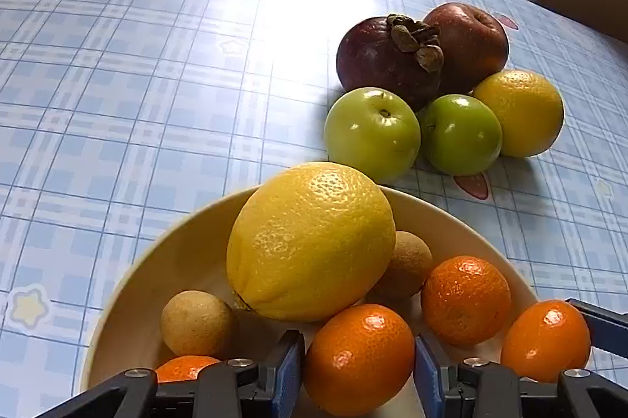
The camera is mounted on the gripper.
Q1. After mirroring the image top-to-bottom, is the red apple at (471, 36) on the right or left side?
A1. right

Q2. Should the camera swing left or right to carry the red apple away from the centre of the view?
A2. left

